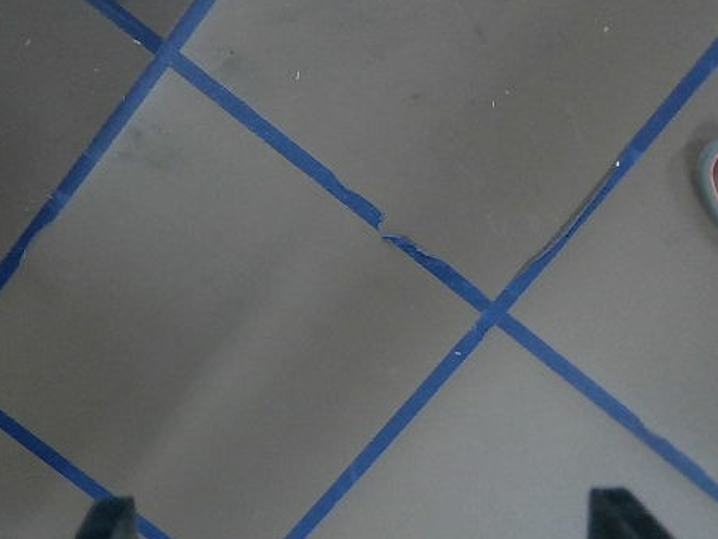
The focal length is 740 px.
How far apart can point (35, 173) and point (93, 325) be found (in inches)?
3.75

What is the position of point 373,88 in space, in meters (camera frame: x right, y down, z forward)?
(0.008, -0.100, 0.411)

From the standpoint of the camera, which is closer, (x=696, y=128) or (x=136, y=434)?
(x=696, y=128)

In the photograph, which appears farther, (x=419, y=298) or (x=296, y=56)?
(x=419, y=298)

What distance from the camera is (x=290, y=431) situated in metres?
0.449

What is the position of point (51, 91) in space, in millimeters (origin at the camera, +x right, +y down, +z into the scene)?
(-174, -101, 406)

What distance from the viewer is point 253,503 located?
1.501ft

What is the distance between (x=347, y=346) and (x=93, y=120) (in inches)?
7.72

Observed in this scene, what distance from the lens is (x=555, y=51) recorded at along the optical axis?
16.11 inches

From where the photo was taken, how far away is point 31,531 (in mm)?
458

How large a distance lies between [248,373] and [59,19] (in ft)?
0.752

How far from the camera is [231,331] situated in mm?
436

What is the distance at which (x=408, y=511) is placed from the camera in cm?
46.0

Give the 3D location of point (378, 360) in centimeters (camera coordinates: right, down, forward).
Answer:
(1.1, 5.3, 44.1)

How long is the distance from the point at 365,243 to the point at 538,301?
10.4 cm

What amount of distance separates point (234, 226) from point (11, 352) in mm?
157

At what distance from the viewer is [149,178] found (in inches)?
16.42

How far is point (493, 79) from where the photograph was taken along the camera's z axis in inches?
16.19

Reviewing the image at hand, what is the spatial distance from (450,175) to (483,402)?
0.445 feet

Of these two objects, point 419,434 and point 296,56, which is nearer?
point 296,56

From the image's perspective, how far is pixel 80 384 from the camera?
44.0cm
